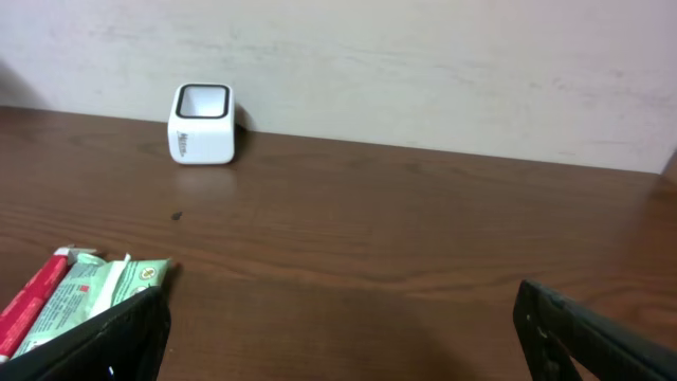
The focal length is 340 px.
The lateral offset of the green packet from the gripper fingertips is 185mm left.
